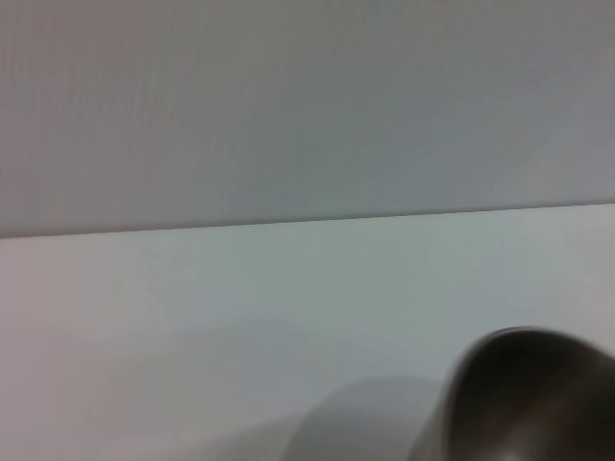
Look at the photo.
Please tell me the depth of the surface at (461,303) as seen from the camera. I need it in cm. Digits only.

43.1

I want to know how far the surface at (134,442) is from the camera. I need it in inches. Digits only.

10.9

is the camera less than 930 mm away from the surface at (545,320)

yes

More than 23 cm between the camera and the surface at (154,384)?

yes

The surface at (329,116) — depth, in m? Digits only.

0.385

